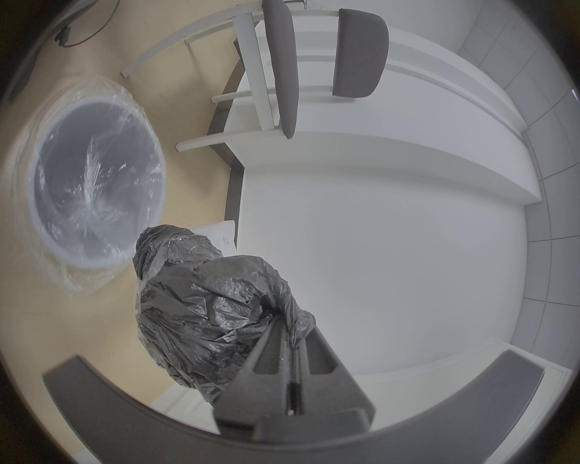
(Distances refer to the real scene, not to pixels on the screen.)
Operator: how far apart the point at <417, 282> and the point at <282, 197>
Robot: 0.906 metres
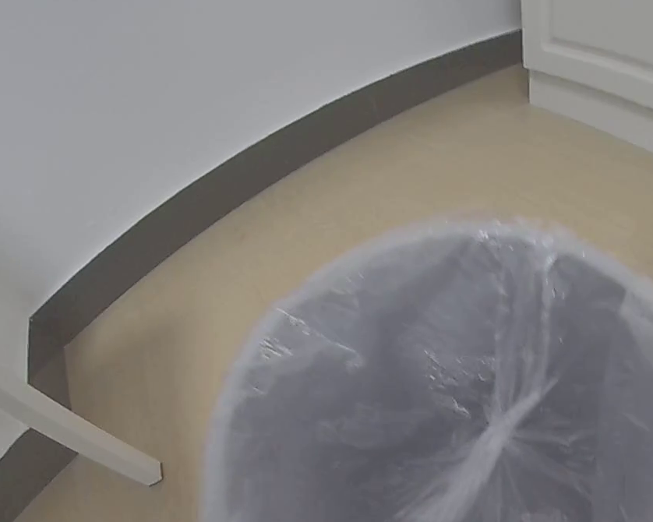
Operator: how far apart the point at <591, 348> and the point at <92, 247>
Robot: 0.805 metres
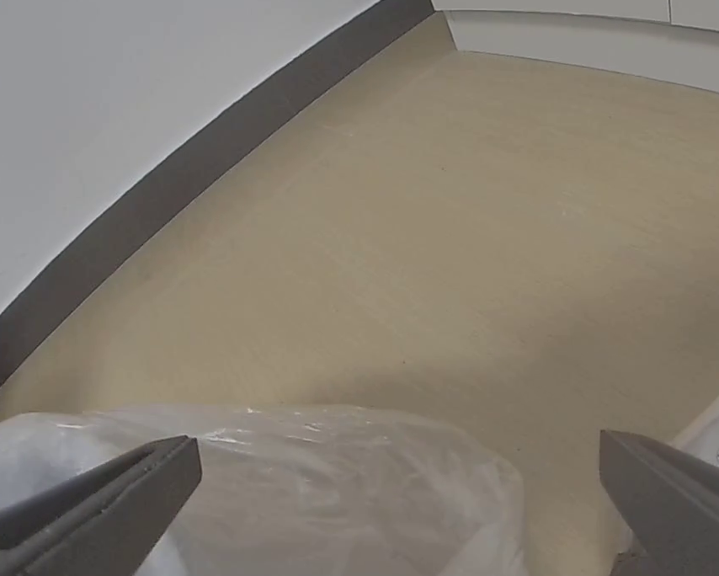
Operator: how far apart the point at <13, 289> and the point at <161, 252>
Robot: 0.281 metres
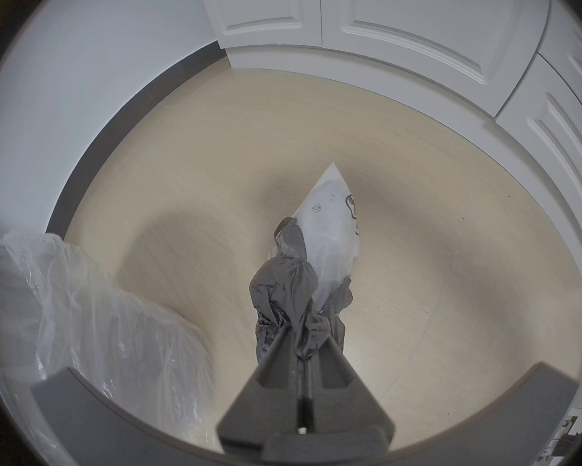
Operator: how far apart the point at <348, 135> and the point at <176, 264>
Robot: 0.361 metres
